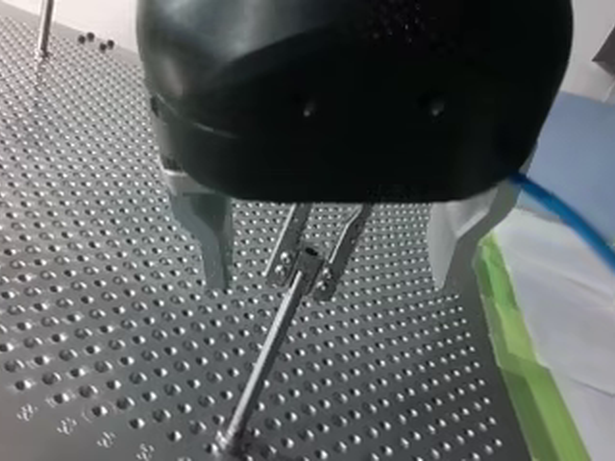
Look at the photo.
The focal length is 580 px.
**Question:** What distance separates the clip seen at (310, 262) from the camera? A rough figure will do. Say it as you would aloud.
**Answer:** Twenty-five centimetres

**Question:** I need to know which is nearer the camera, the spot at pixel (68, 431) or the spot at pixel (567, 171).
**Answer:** The spot at pixel (68, 431)

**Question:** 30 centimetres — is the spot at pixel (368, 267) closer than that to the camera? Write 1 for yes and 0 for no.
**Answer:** 0

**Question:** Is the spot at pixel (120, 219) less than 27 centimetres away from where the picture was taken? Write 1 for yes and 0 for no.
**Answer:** 0

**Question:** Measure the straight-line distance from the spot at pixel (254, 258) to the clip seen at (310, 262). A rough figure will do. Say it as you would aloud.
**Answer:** Twenty-three centimetres

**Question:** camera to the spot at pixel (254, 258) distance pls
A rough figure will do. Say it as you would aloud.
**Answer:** Forty-eight centimetres

